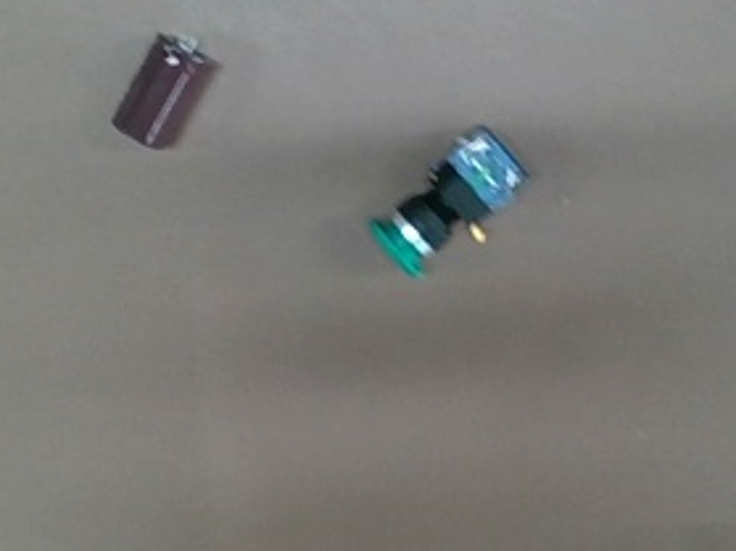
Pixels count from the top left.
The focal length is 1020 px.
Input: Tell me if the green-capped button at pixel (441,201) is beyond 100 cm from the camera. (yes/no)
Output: no
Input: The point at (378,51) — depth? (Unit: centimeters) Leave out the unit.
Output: 51.1
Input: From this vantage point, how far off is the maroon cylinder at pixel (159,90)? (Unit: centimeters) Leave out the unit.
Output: 49.6
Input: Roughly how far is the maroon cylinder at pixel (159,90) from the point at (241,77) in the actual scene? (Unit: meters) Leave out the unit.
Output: 0.044
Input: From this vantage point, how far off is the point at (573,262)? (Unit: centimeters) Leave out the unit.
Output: 53.1
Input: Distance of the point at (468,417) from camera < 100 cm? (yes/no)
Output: yes
